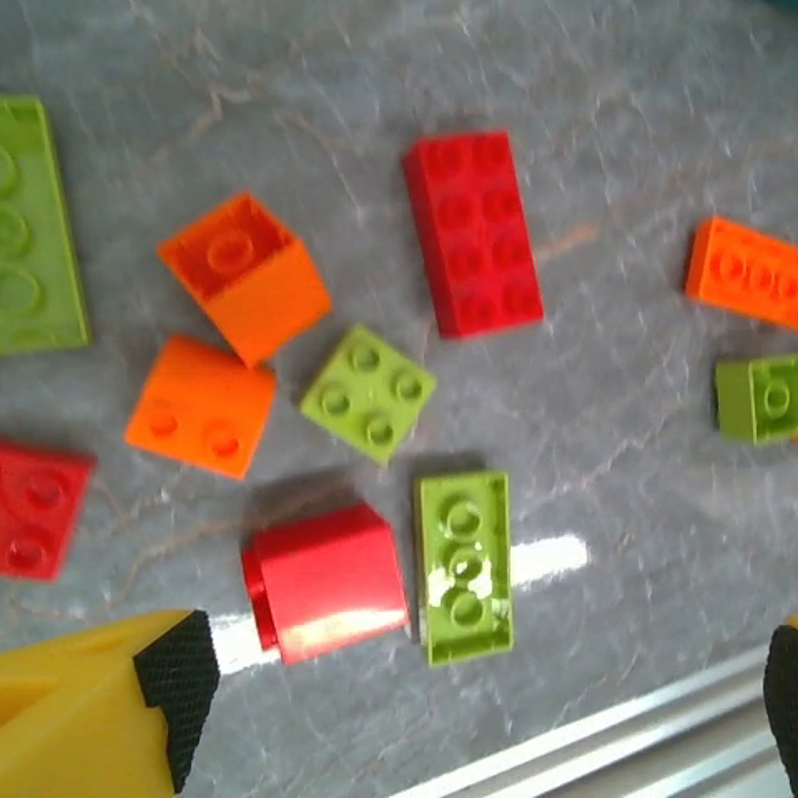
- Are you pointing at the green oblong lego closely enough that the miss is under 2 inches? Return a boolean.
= False
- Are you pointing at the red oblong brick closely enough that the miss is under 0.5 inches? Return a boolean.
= False
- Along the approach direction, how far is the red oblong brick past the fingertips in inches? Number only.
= 5.7
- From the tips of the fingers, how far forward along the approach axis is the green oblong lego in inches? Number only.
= 4.4
